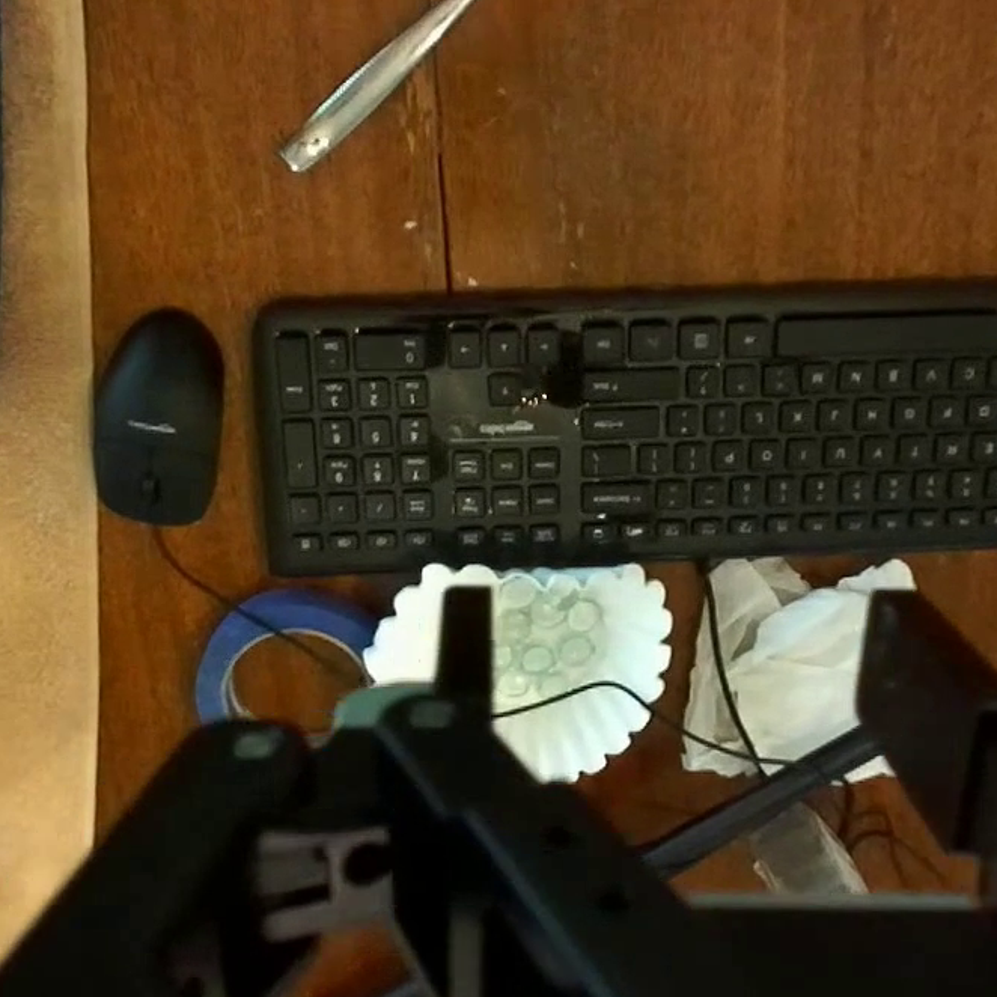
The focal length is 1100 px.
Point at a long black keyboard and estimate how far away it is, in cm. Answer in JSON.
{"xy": [708, 420], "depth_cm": 54.9}
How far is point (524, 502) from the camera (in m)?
0.559
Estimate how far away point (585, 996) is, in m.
0.077
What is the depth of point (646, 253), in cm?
53.9
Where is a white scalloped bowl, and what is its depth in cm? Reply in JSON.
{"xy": [585, 708], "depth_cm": 57.3}
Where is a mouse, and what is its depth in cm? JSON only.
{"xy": [160, 420], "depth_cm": 53.0}
